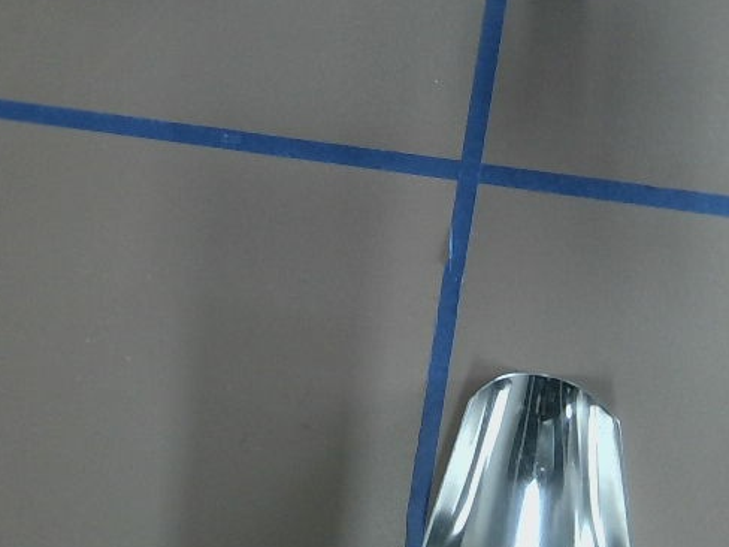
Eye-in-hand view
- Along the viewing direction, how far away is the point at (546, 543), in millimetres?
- Looks like 314 millimetres.
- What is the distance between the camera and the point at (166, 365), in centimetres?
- Depth: 35.5 centimetres.
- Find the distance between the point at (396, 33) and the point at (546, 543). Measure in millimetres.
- Somewhere around 254 millimetres.
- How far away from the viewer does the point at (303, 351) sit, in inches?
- Maybe 13.7 inches.
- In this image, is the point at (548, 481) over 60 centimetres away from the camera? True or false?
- False.
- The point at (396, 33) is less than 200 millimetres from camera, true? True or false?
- False.
